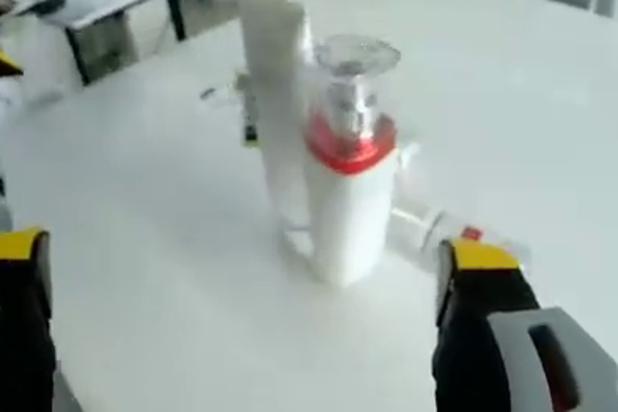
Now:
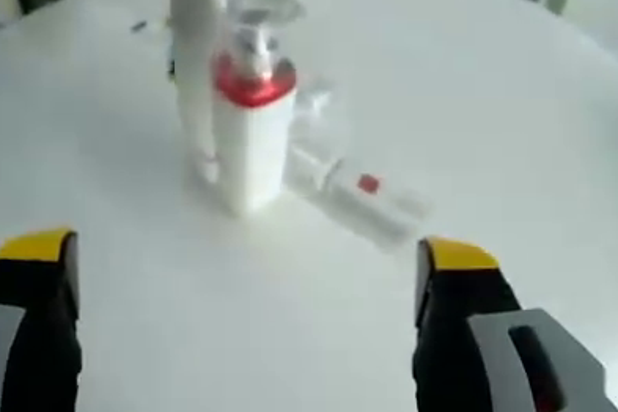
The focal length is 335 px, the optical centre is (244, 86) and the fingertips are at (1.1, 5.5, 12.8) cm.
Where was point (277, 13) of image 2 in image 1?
[374, 63]
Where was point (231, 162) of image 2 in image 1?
[328, 231]
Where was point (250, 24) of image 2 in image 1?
[345, 78]
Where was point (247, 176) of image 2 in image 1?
[346, 246]
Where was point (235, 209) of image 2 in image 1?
[331, 281]
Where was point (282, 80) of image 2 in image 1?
[382, 139]
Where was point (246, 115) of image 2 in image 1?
[346, 180]
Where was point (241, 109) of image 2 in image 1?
[341, 174]
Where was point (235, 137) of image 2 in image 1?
[333, 204]
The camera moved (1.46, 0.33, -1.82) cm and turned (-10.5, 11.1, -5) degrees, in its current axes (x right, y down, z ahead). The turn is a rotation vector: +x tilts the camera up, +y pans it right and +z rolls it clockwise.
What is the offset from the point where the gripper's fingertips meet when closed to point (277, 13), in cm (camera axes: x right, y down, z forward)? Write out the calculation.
Match in image 1: (374, 63)
Lens distortion: too large to triangulate
Depth ~ 15.7 cm
Right of the camera = (x - centre x) * depth / focal length = (277 - 244) * 15.7 / 335 = 1.5 cm
Down from the camera = (y - centre y) * depth / focal length = (13 - 86) * 15.7 / 335 = -3.4 cm
Offset = (right, down, depth) - fingertips = (1.5, -3.4, 15.7) - (1.1, 5.5, 12.8) = (0.4, -8.9, 2.9) cm
Is that point where the fingertips would close? no
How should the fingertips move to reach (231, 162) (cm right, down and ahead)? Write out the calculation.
Match in image 1: (328, 231)
Lens distortion: too large to triangulate
Depth ~ 20.3 cm
Right of the camera = (x - centre x) * depth / focal length = (231 - 244) * 20.3 / 335 = -0.8 cm
Down from the camera = (y - centre y) * depth / focal length = (162 - 86) * 20.3 / 335 = 4.6 cm
Offset = (right, down, depth) - fingertips = (-0.8, 4.6, 20.3) - (1.1, 5.5, 12.8) = (-1.9, -0.9, 7.5) cm
Is that point where the fingertips would close? no
